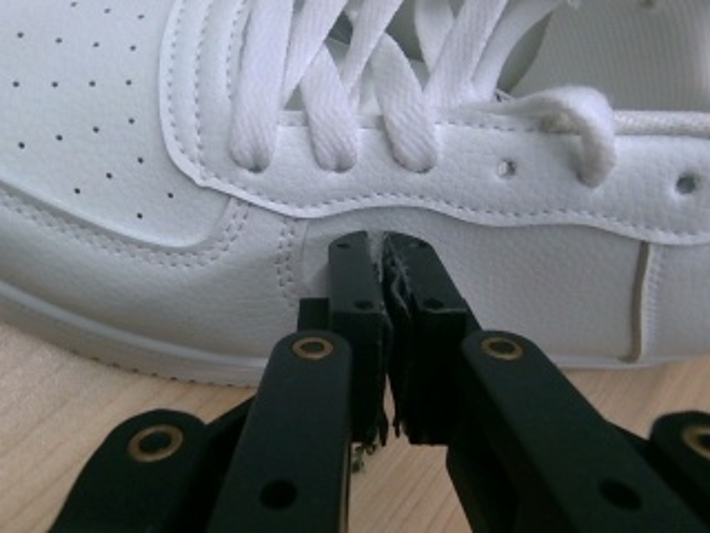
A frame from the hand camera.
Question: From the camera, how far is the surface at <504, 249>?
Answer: Close to 11.9 cm.

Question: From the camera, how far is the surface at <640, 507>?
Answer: Close to 4.8 cm.

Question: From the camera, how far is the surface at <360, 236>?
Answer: Close to 10.6 cm.

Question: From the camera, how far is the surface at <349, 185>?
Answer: Close to 10.3 cm.

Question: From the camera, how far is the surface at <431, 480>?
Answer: Close to 15.5 cm.

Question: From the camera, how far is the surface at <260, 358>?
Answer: Close to 12.3 cm.

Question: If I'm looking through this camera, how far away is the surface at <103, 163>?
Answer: Maybe 9.6 cm.

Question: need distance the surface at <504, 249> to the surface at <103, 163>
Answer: ~9.3 cm

